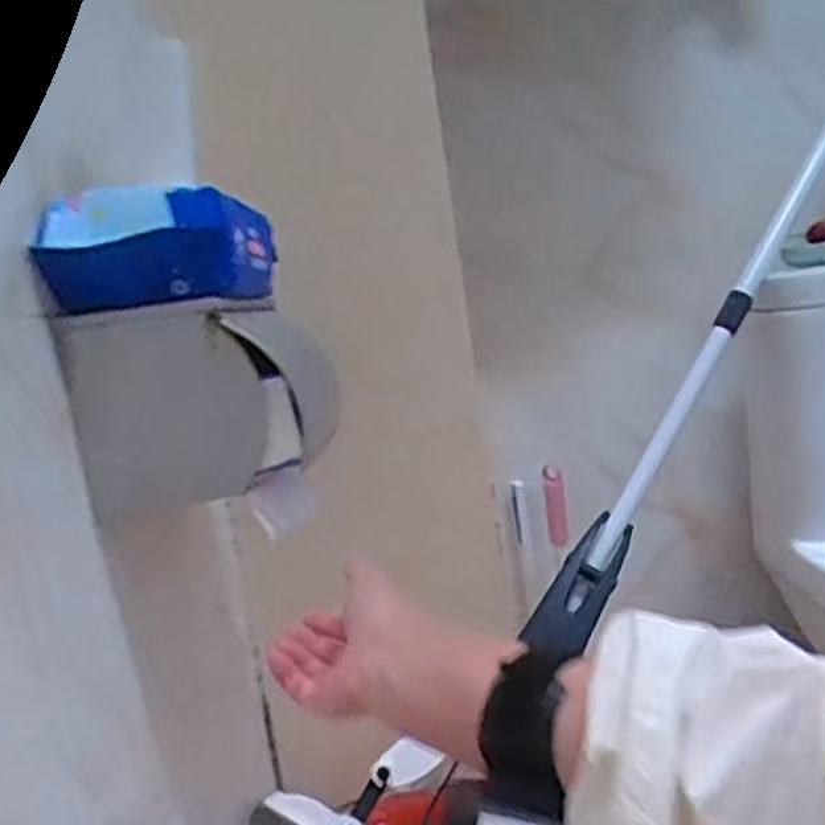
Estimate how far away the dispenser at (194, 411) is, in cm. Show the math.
Opposite edges: (73, 426), (335, 375)
True size ≈ 18.8 cm
Size in the image = √((335 - 73)² + (426 - 375)²) = 267 px
Focal length ≈ 890 px
Distance = focal length × true size / size in the image = 890 × 18.8 / 267 = 62.7 cm
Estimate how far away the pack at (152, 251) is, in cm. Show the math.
Opposite edges: (29, 256), (274, 234)
True size ≈ 16.6 cm
Size in the image = √((274 - 29)² + (256 - 234)²) = 246 px
Distance = focal length × true size / size in the image = 890 × 16.6 / 246 = 60.1 cm
